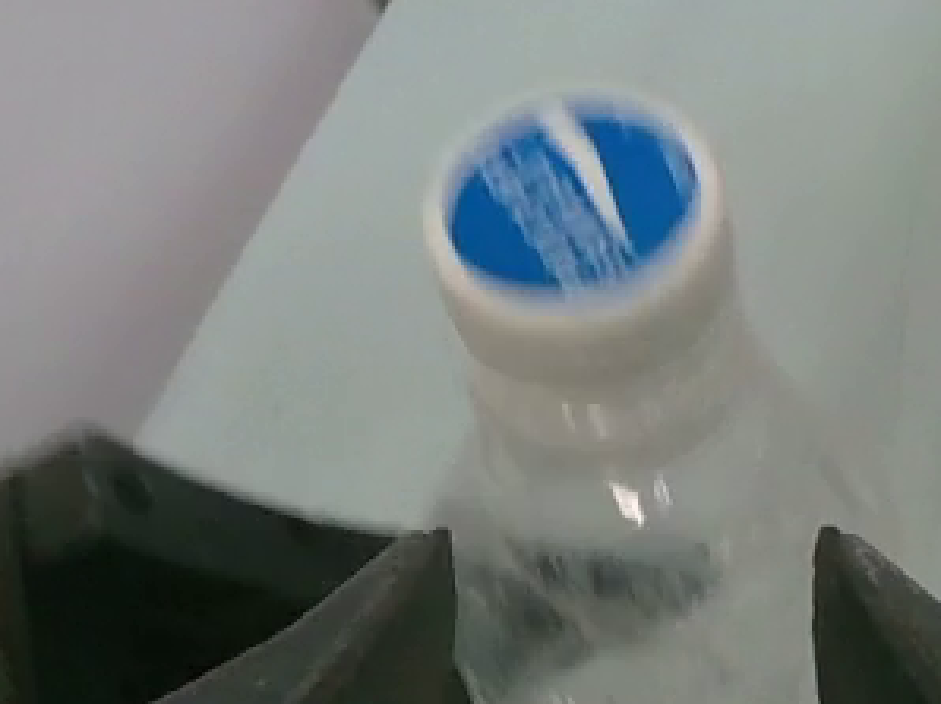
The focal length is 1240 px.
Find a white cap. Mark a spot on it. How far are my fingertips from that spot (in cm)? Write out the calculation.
Where the fingertips would meet: at (629, 564), depth ≈ 14.9 cm
White cap: at (579, 228), depth ≈ 12.5 cm
Ahead = object depth − fingertip depth = 12.5 − 14.9 = -2.4 cm
Right of the fingertips ≈ -0.5 cm
Down from the fingertips ≈ -3.6 cm
Distance = √(ahead² + right² + down²) = √((-2.4)² + (-0.5)² + (-3.6)²) = 4.4 cm
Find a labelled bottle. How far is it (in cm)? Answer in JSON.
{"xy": [642, 487], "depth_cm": 15.0}
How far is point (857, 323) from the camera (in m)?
0.51
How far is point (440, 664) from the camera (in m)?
0.14
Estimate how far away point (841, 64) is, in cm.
60.4
